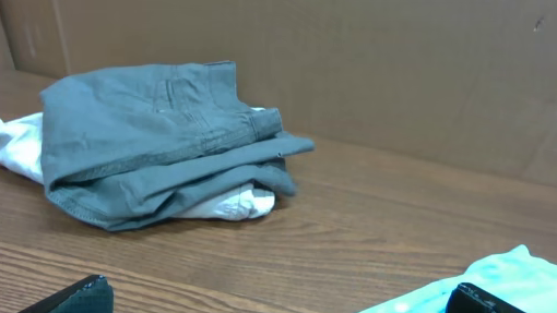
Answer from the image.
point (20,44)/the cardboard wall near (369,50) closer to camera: the cardboard wall near (369,50)
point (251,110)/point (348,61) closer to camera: point (251,110)
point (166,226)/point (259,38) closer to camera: point (166,226)
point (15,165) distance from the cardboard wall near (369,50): 18.6 inches
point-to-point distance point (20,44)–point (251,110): 18.5 inches
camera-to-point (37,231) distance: 12.6 inches
